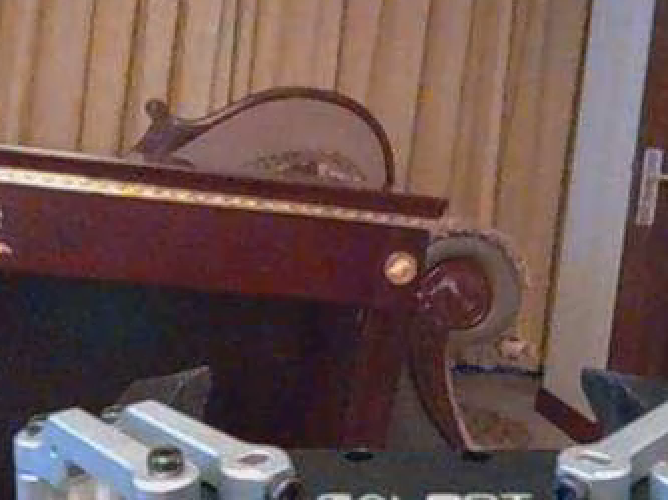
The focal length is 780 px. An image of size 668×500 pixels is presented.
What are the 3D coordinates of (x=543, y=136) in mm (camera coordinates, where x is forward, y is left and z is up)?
(3272, -893, 487)

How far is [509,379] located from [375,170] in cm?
118.9

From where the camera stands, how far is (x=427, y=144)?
3.194 metres

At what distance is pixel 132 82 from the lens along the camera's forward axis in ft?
9.724

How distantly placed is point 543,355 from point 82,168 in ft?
8.698

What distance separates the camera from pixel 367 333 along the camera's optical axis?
106.3 cm

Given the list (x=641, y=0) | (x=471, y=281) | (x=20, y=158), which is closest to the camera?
(x=20, y=158)

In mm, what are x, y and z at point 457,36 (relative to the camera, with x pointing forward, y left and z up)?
(3160, -512, 884)

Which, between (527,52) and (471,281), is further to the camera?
(527,52)

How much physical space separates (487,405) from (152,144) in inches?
59.96

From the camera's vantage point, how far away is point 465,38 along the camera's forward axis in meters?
3.165

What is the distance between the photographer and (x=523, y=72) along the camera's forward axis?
3.225 meters

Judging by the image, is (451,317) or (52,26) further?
(52,26)

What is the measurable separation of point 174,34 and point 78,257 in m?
2.189

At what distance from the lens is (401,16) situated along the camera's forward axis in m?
3.117

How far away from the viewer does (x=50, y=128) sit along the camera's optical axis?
2.943 metres

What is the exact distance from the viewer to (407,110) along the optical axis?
10.385 ft

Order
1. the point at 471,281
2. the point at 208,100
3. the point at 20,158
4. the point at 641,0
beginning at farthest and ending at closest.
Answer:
the point at 208,100 > the point at 641,0 > the point at 471,281 > the point at 20,158

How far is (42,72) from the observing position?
2.915 metres

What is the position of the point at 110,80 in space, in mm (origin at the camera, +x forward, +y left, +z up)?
(2953, 845, 647)

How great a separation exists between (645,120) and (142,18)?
6.070ft

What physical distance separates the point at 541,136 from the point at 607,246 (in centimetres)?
86.4

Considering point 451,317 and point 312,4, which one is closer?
point 451,317
